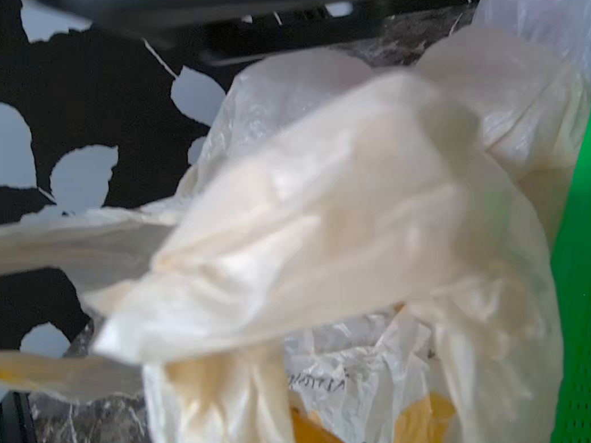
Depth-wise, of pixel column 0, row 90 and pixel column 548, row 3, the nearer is pixel column 548, row 3.
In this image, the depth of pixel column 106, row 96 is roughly 59.2 cm.
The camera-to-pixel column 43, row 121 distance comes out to 56.0 cm.
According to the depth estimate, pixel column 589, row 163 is 16.4 cm from the camera.
